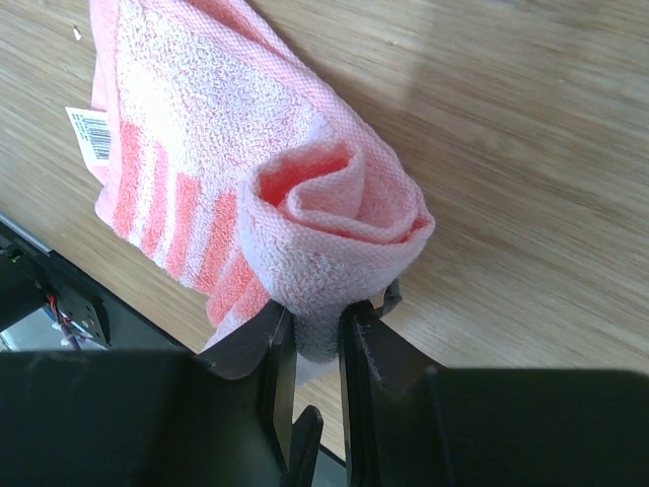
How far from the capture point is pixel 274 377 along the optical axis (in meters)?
0.068

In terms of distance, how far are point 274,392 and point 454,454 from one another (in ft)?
0.139

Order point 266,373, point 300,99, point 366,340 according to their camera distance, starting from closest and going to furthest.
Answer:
point 266,373 → point 366,340 → point 300,99

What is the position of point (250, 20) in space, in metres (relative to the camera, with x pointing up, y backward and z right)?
(0.071, -0.127, -0.024)

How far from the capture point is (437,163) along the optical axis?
12.3cm

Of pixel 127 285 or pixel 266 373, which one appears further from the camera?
pixel 127 285

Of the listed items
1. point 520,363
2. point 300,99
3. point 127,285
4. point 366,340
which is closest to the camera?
point 520,363

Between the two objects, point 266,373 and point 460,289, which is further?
point 460,289

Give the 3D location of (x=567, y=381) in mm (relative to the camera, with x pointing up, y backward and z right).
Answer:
(-11, -33, 20)

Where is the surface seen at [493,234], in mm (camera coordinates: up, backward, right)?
(3, -126, 53)

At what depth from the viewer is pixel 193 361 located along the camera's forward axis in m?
0.036

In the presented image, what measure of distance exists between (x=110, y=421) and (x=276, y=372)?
1.65 inches

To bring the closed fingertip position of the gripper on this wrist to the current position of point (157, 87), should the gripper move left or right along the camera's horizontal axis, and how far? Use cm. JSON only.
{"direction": "left", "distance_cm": 6.1}

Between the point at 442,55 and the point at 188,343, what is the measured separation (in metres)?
0.273

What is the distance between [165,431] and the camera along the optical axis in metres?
0.031

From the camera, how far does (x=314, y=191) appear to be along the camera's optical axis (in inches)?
4.24

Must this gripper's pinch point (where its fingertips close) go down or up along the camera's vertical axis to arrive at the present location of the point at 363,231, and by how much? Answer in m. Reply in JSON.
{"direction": "up", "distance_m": 0.021}

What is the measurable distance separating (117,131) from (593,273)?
0.190 m

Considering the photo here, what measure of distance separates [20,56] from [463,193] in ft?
0.805

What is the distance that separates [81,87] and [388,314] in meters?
0.190

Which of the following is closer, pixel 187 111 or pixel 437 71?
pixel 437 71

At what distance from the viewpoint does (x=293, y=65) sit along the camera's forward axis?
12.6 centimetres

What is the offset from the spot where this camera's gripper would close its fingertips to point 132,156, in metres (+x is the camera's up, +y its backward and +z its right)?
(0.057, -0.029, -0.085)

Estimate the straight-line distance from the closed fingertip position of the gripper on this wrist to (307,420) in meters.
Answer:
0.063

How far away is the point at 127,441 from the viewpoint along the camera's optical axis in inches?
1.16

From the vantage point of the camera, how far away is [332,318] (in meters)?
0.116

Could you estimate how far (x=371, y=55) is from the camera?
116 mm
